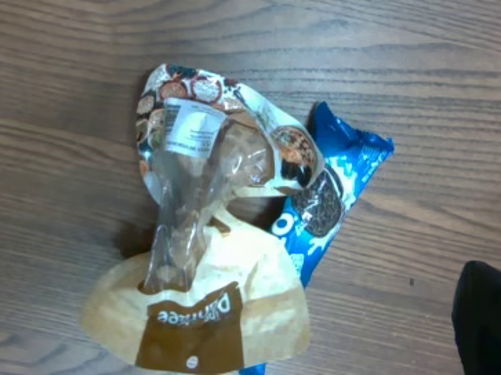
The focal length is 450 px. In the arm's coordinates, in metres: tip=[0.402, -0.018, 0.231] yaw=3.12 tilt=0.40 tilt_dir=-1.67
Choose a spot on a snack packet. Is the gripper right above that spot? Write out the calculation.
Snack packet: pixel (195, 310)
Going straight down, the gripper lands at: (199, 165)
Offset right in the image: about -0.002 m
Offset up in the image: about -0.097 m
Image right, in the arm's axes = (cos(yaw), sin(yaw)) = (cos(3.12), sin(3.12)) = (-1.000, 0.022)
Image up, in the arm's axes = (-sin(yaw), cos(yaw)) = (-0.022, -1.000)
Move = offset right * image right + offset up * image up = -0.002 * (-1.000, 0.022) + (-0.097) * (-0.022, -1.000) = (0.004, 0.097) m
Target = tip + move = (0.402, -0.018) + (0.004, 0.097) = (0.406, 0.079) m
Length of the move = sqrt(0.004^2 + 0.097^2) = 0.097 m
Lined up (within 0.02 m)? 0.097 >= 0.02, so no
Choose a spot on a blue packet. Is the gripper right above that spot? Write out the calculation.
Blue packet: pixel (356, 149)
Going straight down, the gripper lands at: (199, 165)
Offset right in the image: about 0.105 m
Offset up in the image: about 0.008 m
Image right, in the arm's axes = (cos(yaw), sin(yaw)) = (cos(3.12), sin(3.12)) = (-1.000, 0.022)
Image up, in the arm's axes = (-sin(yaw), cos(yaw)) = (-0.022, -1.000)
Move = offset right * image right + offset up * image up = 0.105 * (-1.000, 0.022) + 0.008 * (-0.022, -1.000) = (-0.105, -0.006) m
Target = tip + move = (0.402, -0.018) + (-0.105, -0.006) = (0.297, -0.024) m
Length of the move = sqrt((-0.105)^2 + (-0.006)^2) = 0.105 m
Lined up (within 0.02 m)? 0.105 >= 0.02, so no
